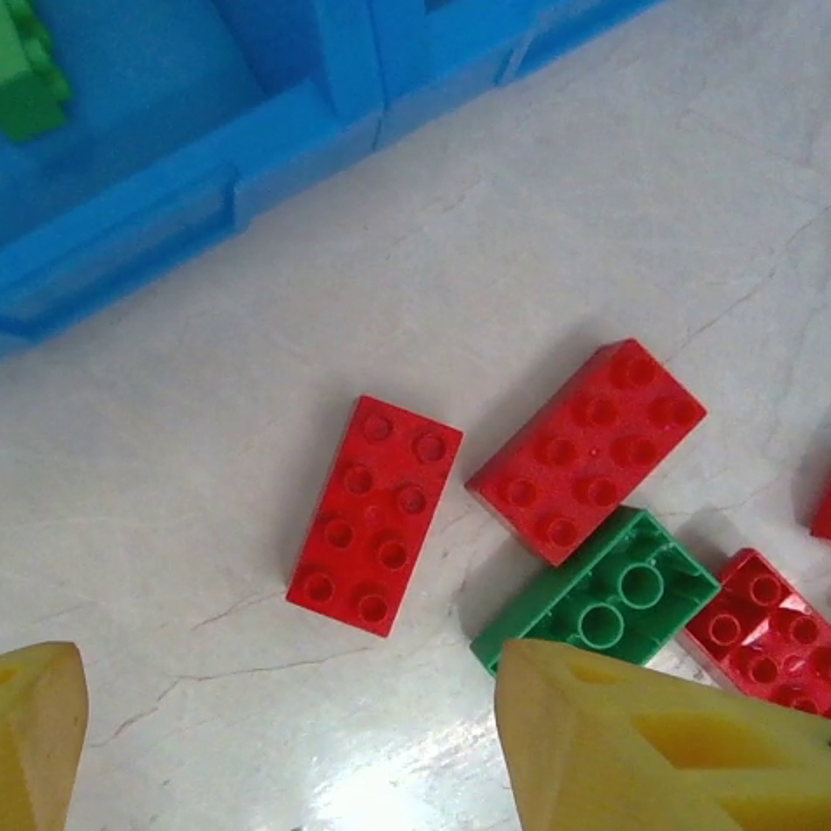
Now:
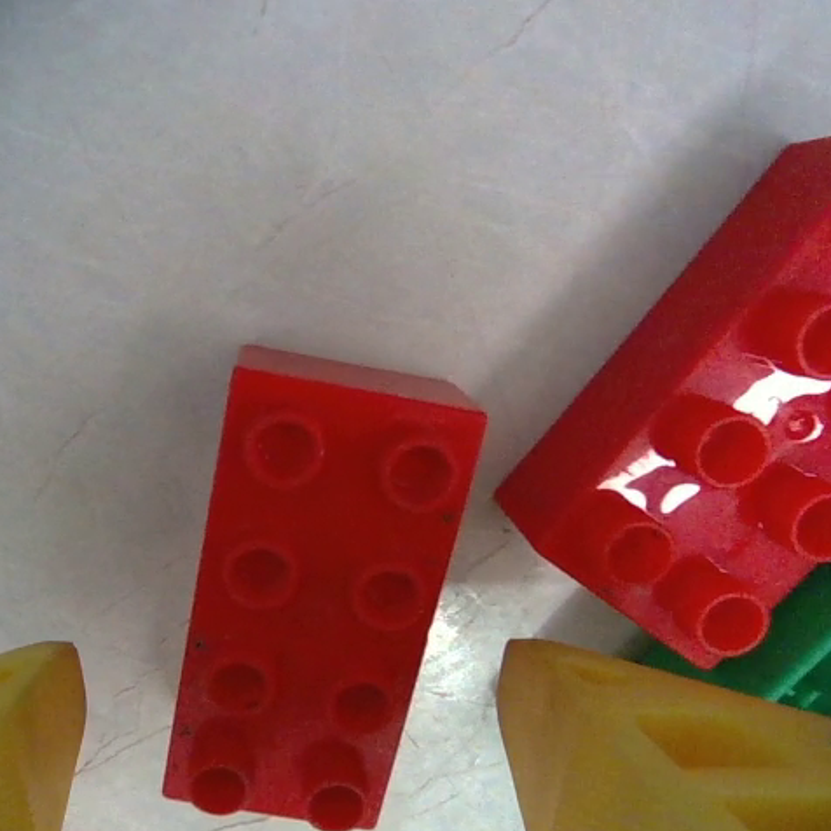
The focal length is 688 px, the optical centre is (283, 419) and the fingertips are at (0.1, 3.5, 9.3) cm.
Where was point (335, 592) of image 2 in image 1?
[389, 496]
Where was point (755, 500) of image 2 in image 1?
[574, 481]
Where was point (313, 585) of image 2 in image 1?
[380, 490]
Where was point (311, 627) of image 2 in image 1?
[376, 511]
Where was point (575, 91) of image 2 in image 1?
[512, 310]
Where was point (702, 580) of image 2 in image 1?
[549, 513]
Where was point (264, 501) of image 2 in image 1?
[366, 449]
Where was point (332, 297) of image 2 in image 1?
[402, 379]
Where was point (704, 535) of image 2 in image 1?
[552, 494]
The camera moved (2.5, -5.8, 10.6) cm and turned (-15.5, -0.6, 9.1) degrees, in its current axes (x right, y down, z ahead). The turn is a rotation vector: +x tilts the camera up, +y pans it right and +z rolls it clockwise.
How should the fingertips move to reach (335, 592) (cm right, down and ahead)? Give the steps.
In image 1: (389, 496)
Lens distortion: small
Without the rotation = (389, 496) rotated by (15.5, 0.6, -9.1) degrees = (394, 291)
Shift in y = 291 - 592 = -301 px
Pixels from centre = 291 - 419 = -128 px
Depth = (focal length × move down - pixels from centre × move ahead) / shift = (688 × (-5.8) - (-128) × 10.6) / (-301) = (-3990.4 - (-1356.8)) / (-301) = -2633.6 / (-301) = 8.7 cm
Right of the camera = (x - centre x) × depth / focal length = (335 - 283) × 8.7 / 688 = 0.7 cm
Down from the camera = (y - centre y) × depth / focal length = (592 - 419) × 8.7 / 688 = 2.2 cm
From the fingertips = (right, down, depth) - fingertips = (0.7, 2.2, 8.7) - (0.1, 3.5, 9.3) = (0.6, -1.3, -0.6) cm
Between the fingers? maybe
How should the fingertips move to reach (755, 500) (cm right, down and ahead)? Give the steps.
In image 1: (574, 481)
Lens distortion: small
Without the rotation = (574, 481) rotated by (15.5, 0.6, -9.1) degrees = (580, 245)
Shift in y = 245 - 500 = -255 px
Pixels from centre = 245 - 419 = -174 px
Depth = (focal length × move down - pixels from centre × move ahead) / shift = (688 × (-5.8) - (-174) × 10.6) / (-255) = (-3990.4 - (-1844.4)) / (-255) = -2146 / (-255) = 8.4 cm
Right of the camera = (x - centre x) × depth / focal length = (755 - 283) × 8.4 / 688 = 5.8 cm
Down from the camera = (y - centre y) × depth / focal length = (500 - 419) × 8.4 / 688 = 1.0 cm
From the fingertips = (right, down, depth) - fingertips = (5.8, 1.0, 8.4) - (0.1, 3.5, 9.3) = (5.7, -2.5, -0.9) cm
Between the fingers? no
